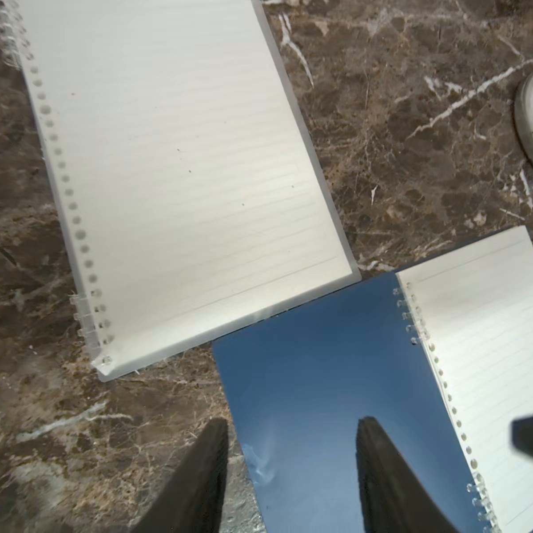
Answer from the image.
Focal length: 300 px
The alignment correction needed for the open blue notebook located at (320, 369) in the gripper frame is 2 centimetres to the right and 7 centimetres down.
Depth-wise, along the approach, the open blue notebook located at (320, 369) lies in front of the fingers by 10 centimetres.
